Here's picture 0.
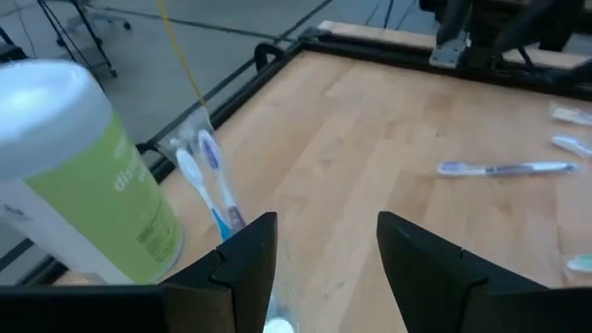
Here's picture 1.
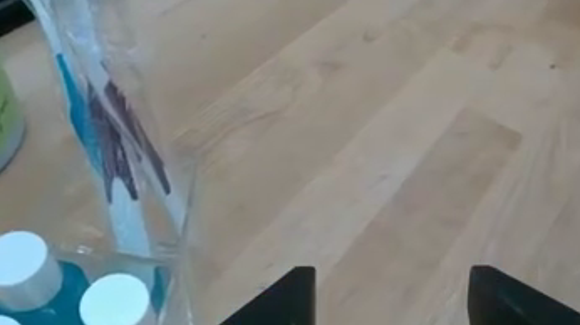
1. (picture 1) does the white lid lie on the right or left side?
left
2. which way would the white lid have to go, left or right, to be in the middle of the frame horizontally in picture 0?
right
